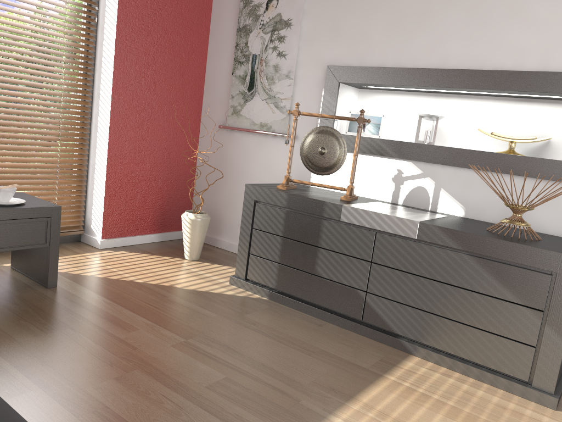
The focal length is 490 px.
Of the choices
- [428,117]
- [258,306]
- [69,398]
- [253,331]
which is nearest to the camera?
[69,398]

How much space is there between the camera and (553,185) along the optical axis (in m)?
2.36

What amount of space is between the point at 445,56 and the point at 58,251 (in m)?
2.28

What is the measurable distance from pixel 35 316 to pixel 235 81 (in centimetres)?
212

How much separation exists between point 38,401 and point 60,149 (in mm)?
1991

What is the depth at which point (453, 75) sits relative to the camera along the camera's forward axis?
102 inches

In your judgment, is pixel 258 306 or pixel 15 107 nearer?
pixel 258 306

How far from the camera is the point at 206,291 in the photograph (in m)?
2.72

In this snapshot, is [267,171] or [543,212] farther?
[267,171]

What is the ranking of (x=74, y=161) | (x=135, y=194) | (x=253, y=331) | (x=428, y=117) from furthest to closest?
(x=135, y=194) > (x=74, y=161) > (x=428, y=117) > (x=253, y=331)

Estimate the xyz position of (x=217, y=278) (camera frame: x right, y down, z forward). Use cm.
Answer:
(-39, 41, 298)

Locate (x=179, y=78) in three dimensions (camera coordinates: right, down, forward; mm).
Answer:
(-740, -963, 3535)

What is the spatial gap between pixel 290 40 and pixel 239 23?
489 millimetres

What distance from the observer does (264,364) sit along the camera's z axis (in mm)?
1963

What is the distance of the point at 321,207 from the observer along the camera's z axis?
2.51 metres

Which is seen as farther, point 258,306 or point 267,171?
point 267,171

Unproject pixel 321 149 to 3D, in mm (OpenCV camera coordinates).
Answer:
(225, -345, 2717)

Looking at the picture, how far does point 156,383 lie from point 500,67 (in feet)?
7.18

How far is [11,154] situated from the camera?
288cm

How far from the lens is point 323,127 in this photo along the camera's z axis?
2.73m

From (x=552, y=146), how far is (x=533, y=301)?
1.05 metres

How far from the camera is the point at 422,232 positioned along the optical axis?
86.2 inches

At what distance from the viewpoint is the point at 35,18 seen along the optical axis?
290 centimetres
